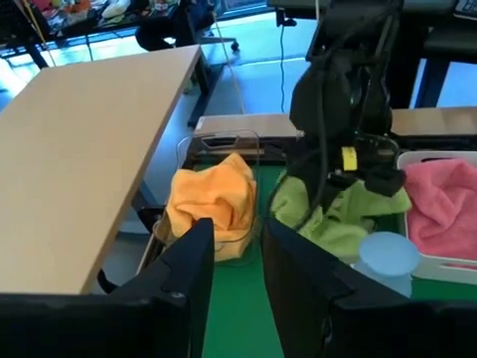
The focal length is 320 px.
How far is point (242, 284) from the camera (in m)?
0.546
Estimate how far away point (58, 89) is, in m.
1.207
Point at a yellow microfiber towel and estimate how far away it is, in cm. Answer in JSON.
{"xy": [213, 193], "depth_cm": 53.5}
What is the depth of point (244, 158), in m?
0.723
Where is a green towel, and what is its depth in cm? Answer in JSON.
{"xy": [338, 229], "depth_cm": 45.7}
